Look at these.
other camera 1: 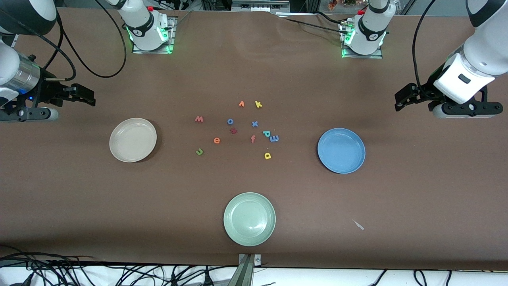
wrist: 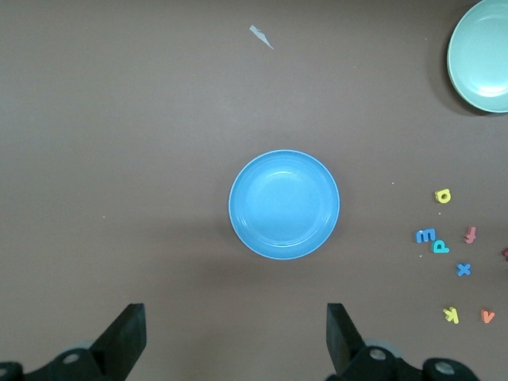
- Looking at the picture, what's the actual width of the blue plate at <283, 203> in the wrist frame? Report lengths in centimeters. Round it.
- roughly 20 cm
